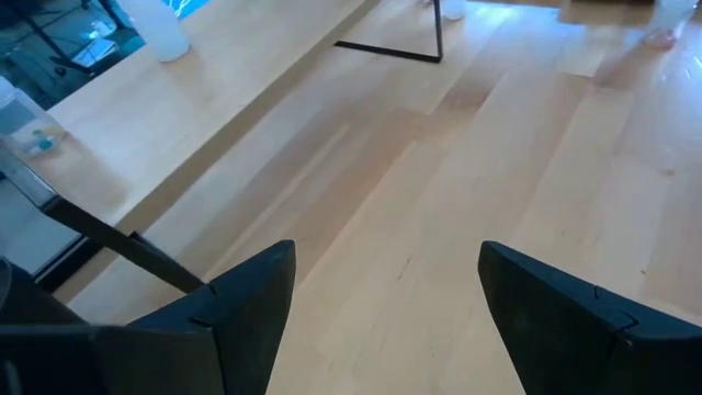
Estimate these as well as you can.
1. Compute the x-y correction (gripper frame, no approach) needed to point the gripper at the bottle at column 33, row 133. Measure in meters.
left: 0.251; up: 0.013
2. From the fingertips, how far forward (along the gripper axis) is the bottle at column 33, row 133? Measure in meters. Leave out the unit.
0.167
